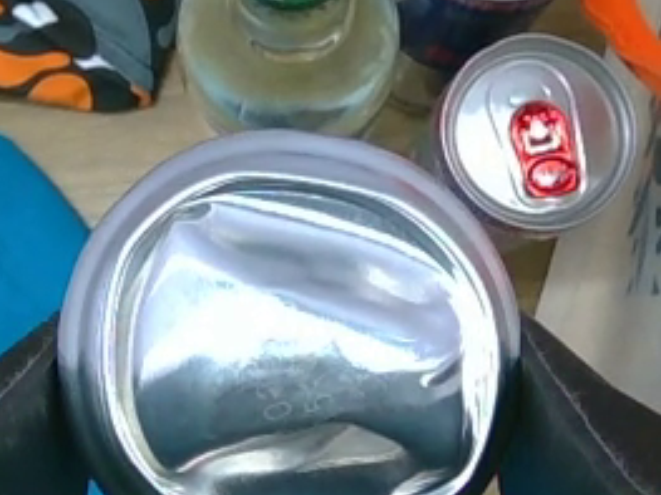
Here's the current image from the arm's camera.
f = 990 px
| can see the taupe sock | No. |
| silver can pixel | 285,302 |
